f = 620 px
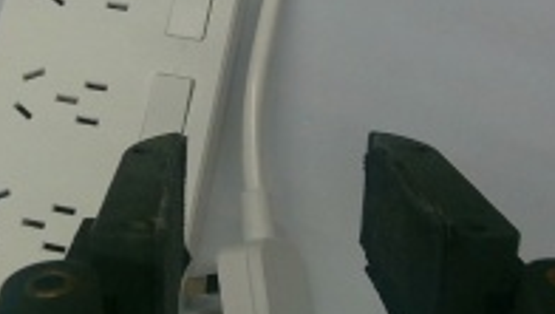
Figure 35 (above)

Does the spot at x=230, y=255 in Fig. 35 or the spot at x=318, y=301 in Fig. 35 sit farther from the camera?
the spot at x=318, y=301 in Fig. 35
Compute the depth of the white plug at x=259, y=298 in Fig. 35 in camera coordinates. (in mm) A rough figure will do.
181 millimetres
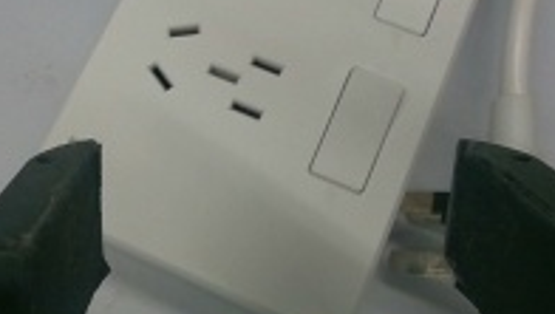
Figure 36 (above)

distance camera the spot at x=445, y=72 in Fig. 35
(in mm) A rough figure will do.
239 millimetres
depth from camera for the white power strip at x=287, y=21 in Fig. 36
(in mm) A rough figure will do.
157 millimetres
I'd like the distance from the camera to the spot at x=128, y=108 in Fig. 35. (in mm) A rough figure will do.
207 millimetres
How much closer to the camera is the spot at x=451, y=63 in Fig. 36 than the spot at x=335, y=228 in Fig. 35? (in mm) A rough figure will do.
67 millimetres
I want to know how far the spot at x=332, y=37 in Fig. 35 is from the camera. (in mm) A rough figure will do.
241 millimetres
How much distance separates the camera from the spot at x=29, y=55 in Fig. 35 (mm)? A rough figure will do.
211 millimetres
